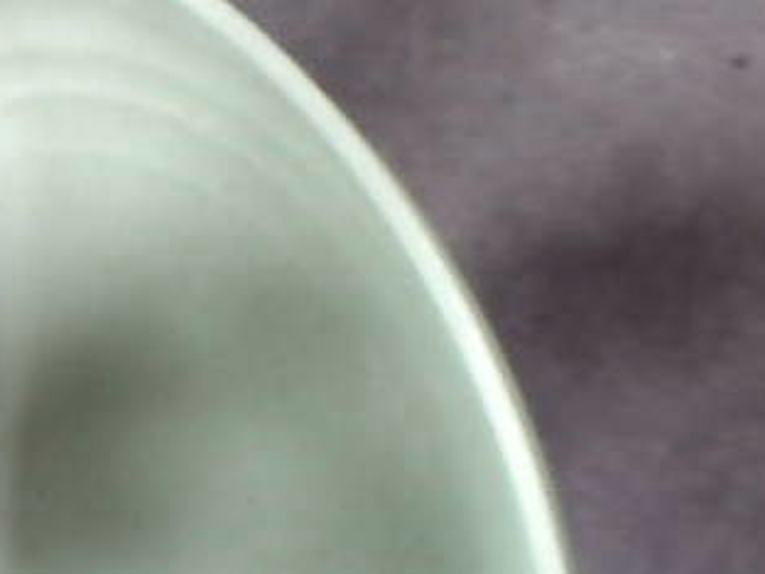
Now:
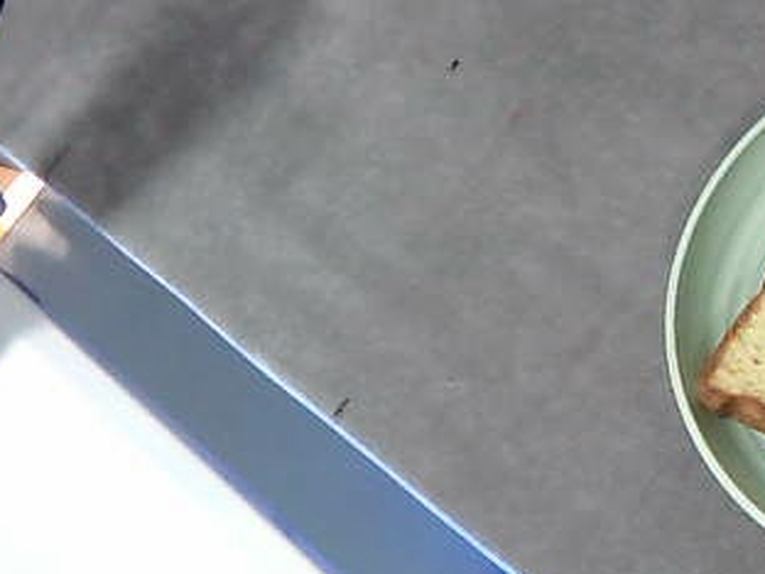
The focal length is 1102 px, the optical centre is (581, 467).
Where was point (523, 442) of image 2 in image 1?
out of view
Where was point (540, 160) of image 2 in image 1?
hidden
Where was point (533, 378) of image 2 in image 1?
out of view
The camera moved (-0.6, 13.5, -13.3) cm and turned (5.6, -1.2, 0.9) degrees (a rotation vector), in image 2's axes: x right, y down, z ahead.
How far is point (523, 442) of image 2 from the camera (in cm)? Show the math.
Match in image 1: out of view, so can't triangulate
Depth by eye ~ 41.3 cm
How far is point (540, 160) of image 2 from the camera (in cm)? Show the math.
Match in image 1: hidden, so can't triangulate
Depth by eye ~ 44.7 cm
